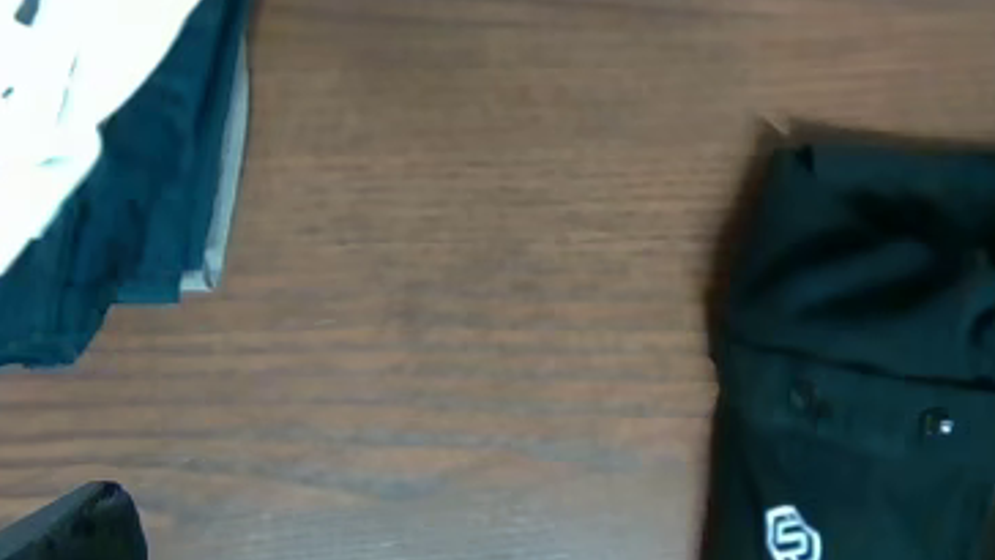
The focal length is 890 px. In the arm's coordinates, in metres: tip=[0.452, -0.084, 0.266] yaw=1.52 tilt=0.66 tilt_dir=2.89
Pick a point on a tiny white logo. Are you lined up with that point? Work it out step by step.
Tiny white logo: at (794, 542)
Going straight down, the gripper lands at: (451, 415)
Gap right in the picture ≈ 0.137 m
Gap up in the picture ≈ -0.048 m
Picture right, in the arm's axes = (cos(yaw), sin(yaw)) = (cos(1.52), sin(1.52)) = (0.051, 0.999)
Picture up, in the arm's axes = (-sin(yaw), cos(yaw)) = (-0.999, 0.051)
Move = gap right × picture right + gap up × picture up = 0.137 × (0.051, 0.999) + (-0.048) × (-0.999, 0.051) = (0.055, 0.134) m
New position = tip + move = (0.452, -0.084) + (0.055, 0.134) = (0.507, 0.050) m
Length of the move = √(0.055² + 0.134²) = 0.145 m
Lined up (within 0.02 m)? 0.145 ≥ 0.02, so no
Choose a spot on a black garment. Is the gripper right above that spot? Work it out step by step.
Black garment: at (966, 342)
Going straight down, the gripper lands at: (451, 415)
Gap right in the picture ≈ 0.204 m
Gap up in the picture ≈ 0.031 m
Picture right, in the arm's axes = (cos(yaw), sin(yaw)) = (cos(1.52), sin(1.52)) = (0.051, 0.999)
Picture up, in the arm's axes = (-sin(yaw), cos(yaw)) = (-0.999, 0.051)
Move = gap right × picture right + gap up × picture up = 0.204 × (0.051, 0.999) + 0.031 × (-0.999, 0.051) = (-0.021, 0.205) m
New position = tip + move = (0.452, -0.084) + (-0.021, 0.205) = (0.431, 0.121) m
Length of the move = √((-0.021)² + 0.205²) = 0.206 m
Lined up (within 0.02 m)? 0.206 ≥ 0.02, so no
